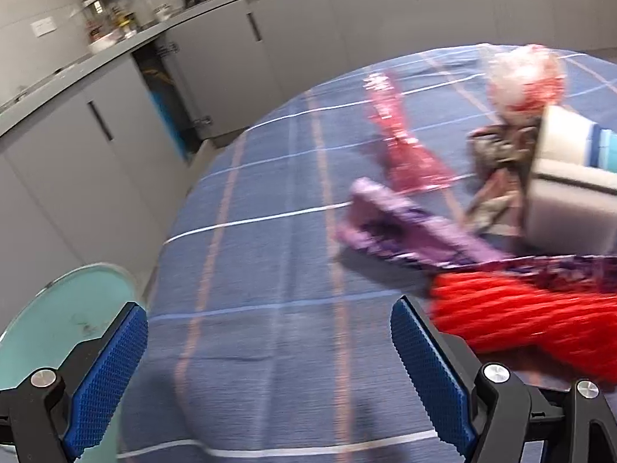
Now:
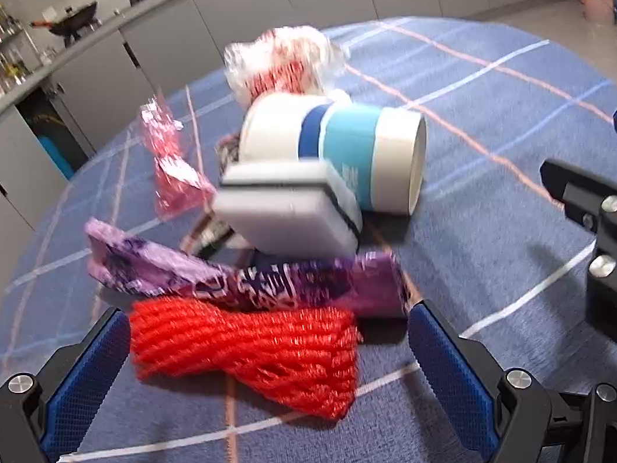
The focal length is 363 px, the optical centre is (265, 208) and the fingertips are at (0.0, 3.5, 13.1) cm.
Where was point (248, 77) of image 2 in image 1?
[523, 83]
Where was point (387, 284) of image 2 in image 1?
out of view
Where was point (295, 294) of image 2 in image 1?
[599, 280]
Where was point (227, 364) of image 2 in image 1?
[554, 337]
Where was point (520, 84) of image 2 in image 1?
out of view
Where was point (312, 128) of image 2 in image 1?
[592, 143]
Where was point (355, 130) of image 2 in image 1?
out of view
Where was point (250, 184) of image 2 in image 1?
[563, 180]
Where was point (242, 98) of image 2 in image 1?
[504, 100]
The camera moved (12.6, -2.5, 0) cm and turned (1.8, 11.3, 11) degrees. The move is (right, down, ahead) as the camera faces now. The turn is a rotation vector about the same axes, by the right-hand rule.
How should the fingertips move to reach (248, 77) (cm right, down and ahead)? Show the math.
In image 1: (523, 83)
Lens distortion: too large to triangulate
Depth by eye ≈ 22.3 cm
Right of the camera ≈ -1.1 cm
Down from the camera ≈ -8.4 cm
From the fingertips = (right, down, depth) − fingertips = (-1.1, -8.4, 22.3) − (0.0, 3.5, 13.1) = (-1.1, -11.9, 9.2) cm
Is that point where the fingertips would close? no
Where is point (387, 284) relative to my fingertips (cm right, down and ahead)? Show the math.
In image 1: out of view, so can't triangulate
Depth by eye ≈ 12.8 cm
Right of the camera ≈ 4.6 cm
Down from the camera ≈ 2.8 cm
From the fingertips = (right, down, depth) − fingertips = (4.6, 2.8, 12.8) − (0.0, 3.5, 13.1) = (4.6, -0.7, -0.3) cm
Is that point where the fingertips would close? maybe
